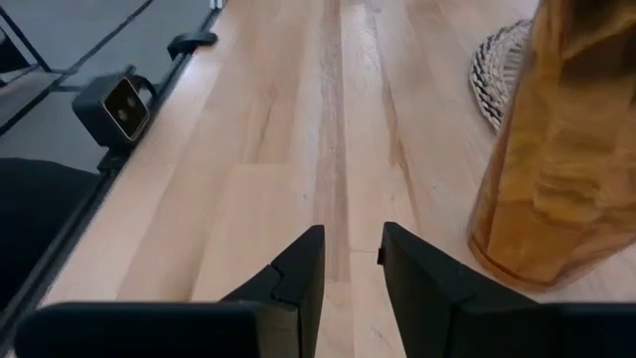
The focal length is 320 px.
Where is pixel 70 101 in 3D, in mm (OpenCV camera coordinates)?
(-1378, -435, 1754)

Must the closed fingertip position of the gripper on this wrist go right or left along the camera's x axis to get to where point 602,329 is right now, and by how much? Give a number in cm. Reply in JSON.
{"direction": "right", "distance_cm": 2.0}

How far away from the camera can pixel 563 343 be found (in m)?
0.036

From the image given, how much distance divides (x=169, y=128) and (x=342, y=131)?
0.161 meters

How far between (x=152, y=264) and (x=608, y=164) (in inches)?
9.36

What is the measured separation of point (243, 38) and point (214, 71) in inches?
3.37

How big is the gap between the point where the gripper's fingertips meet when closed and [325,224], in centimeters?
10.8

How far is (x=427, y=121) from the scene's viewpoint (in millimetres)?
284

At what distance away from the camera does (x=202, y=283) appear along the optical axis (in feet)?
0.632

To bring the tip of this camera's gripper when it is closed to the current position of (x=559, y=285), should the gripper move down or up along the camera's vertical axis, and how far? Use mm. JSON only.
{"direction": "down", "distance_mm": 39}

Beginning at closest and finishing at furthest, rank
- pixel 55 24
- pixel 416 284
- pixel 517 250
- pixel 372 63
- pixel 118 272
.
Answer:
pixel 416 284 → pixel 517 250 → pixel 118 272 → pixel 372 63 → pixel 55 24

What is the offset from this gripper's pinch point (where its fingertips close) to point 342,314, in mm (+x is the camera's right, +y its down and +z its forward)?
(2, 55, 67)

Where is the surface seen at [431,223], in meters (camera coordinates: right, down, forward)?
(0.075, 0.028, 0.213)

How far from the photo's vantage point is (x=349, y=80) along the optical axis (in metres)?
0.337

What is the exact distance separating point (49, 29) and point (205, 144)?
3.137m

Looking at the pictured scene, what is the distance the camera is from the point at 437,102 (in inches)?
11.90

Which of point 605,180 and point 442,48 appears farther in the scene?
point 442,48

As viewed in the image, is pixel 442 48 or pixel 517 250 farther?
pixel 442 48

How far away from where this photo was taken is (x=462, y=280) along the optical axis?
6.5cm

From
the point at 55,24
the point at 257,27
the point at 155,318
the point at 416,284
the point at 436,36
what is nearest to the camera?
the point at 155,318

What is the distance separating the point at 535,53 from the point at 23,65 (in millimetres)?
2726

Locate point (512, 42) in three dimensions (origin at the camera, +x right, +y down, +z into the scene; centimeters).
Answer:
(22.0, -15.8, 36.3)

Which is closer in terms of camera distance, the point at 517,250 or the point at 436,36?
the point at 517,250

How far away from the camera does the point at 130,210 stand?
23.4cm

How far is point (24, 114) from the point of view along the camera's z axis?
1.698m

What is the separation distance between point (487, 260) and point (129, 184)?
26.0 centimetres

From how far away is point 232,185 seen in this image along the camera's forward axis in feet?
0.804
